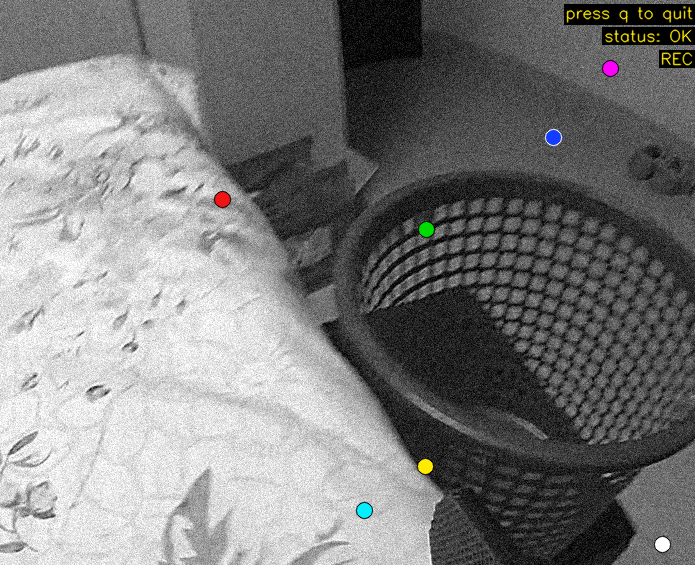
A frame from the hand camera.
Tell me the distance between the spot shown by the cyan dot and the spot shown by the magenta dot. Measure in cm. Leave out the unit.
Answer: 208.2
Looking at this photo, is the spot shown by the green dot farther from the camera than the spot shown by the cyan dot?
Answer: yep
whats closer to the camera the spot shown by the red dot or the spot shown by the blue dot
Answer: spot shown by the red dot
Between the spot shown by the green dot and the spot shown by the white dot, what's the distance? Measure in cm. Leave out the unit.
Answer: 81.0
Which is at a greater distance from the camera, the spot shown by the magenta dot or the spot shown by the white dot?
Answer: spot shown by the magenta dot
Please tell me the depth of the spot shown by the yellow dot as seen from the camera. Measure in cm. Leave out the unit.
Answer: 25.9
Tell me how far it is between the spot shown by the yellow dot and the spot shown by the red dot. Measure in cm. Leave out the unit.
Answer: 17.2
